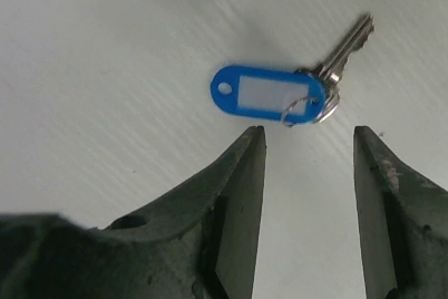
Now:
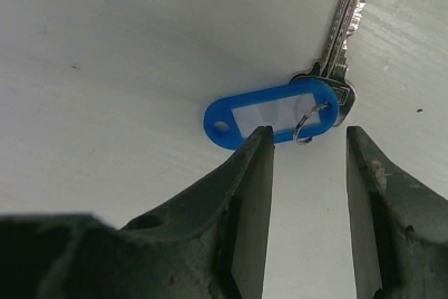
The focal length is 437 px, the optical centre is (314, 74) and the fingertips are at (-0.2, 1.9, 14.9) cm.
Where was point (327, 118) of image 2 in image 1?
[311, 111]
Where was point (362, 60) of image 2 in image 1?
[354, 75]
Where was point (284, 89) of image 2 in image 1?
[288, 76]
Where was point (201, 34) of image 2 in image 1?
[244, 7]
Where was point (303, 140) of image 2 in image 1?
[288, 124]
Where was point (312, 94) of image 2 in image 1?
[307, 87]
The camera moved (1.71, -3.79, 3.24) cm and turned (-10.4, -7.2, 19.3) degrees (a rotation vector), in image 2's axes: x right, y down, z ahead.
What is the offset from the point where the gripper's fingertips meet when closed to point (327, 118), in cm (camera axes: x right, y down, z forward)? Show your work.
Same point in image 1: (311, 111)
Lens distortion: small
Corrected for the turn = (311, 111) rotated by (10.4, 7.2, -19.3) degrees = (364, 22)
Parallax in y = 22 - 118 = -96 px
Pixels from centre = 22 - 74 = -52 px
Depth = (focal length * move down - pixels from centre * move ahead) / parallax = (437 * (-3.79) - (-52) * 3.24) / (-96) = (-1656.23 - (-168.48)) / (-96) = -1487.75 / (-96) = 15.5 cm
Right of the camera = (x - centre x) * depth / focal length = (327 - 314) * 15.5 / 437 = 0.5 cm
Down from the camera = (y - centre y) * depth / focal length = (118 - 74) * 15.5 / 437 = 1.6 cm
From the fingertips = (right, down, depth) - fingertips = (0.5, 1.6, 15.5) - (-0.2, 1.9, 14.9) = (0.7, -0.3, 0.6) cm
Is that point where the fingertips would close? maybe
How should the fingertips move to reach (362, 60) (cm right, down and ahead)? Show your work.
Same point in image 1: (354, 75)
Lens distortion: small
Corrected for the turn = (354, 75) rotated by (10.4, 7.2, -19.3) degrees = (395, -28)
Parallax in y = -28 - 60 = -88 px
Pixels from centre = -28 - 74 = -102 px
Depth = (focal length * move down - pixels from centre * move ahead) / parallax = (437 * (-3.79) - (-102) * 3.24) / (-88) = (-1656.23 - (-330.48)) / (-88) = -1325.75 / (-88) = 15.1 cm
Right of the camera = (x - centre x) * depth / focal length = (362 - 314) * 15.1 / 437 = 1.7 cm
Down from the camera = (y - centre y) * depth / focal length = (60 - 74) * 15.1 / 437 = -0.5 cm
From the fingertips = (right, down, depth) - fingertips = (1.7, -0.5, 15.1) - (-0.2, 1.9, 14.9) = (1.9, -2.4, 0.2) cm
Is that point where the fingertips would close? no
